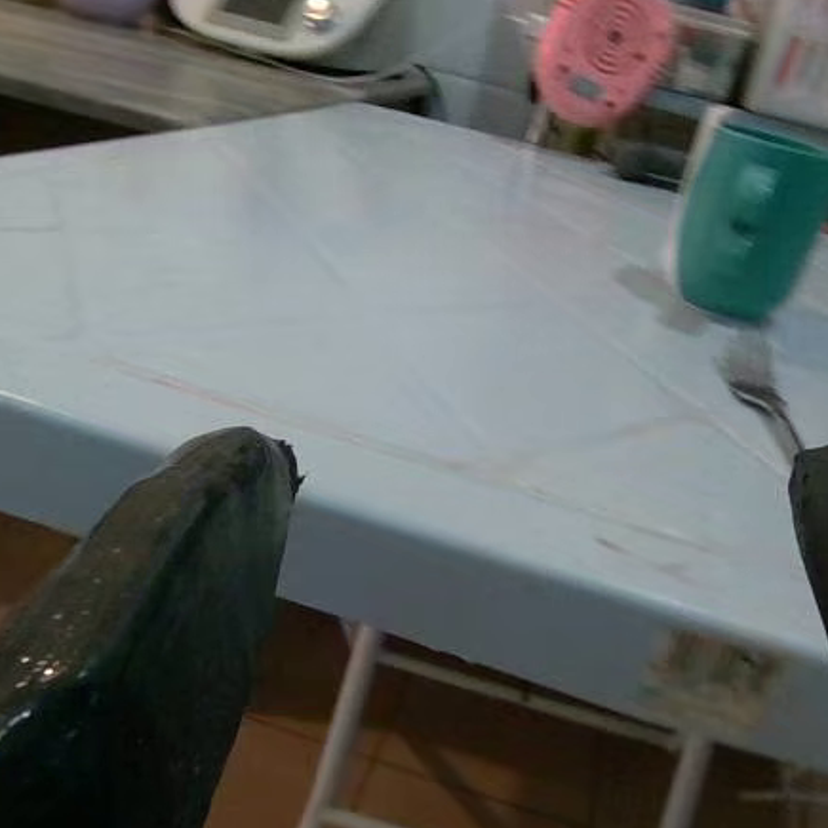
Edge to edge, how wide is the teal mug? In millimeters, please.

69 mm

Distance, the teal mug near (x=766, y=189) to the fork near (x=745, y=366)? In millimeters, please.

85 mm

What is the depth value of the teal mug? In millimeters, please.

364 mm

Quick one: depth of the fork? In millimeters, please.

360 mm

